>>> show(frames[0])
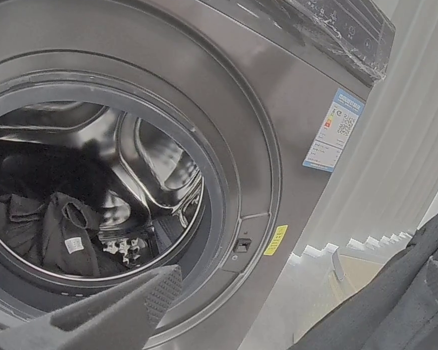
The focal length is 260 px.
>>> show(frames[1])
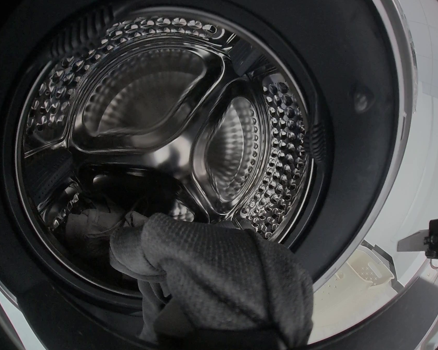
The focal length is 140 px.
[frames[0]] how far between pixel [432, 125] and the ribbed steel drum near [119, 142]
The distance separating pixel [432, 125] and the ribbed steel drum near [119, 142] is roughly 165.4 cm.
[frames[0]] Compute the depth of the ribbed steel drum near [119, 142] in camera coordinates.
The range from the camera to the ribbed steel drum near [119, 142] is 52.0 cm.
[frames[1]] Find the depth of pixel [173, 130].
The estimated depth of pixel [173, 130] from the camera is 25.3 cm.
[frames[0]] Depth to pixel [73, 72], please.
Pixel [73, 72] lies at roughly 19.6 cm from the camera.
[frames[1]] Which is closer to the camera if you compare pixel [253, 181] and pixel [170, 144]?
Between pixel [253, 181] and pixel [170, 144], the one that comes first in depth is pixel [170, 144].
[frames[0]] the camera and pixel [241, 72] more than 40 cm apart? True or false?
False.
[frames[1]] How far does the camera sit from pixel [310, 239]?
Pixel [310, 239] sits 12.8 cm from the camera.
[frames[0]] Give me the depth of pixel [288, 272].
Relative to the camera, pixel [288, 272] sits at a depth of 108.9 cm.
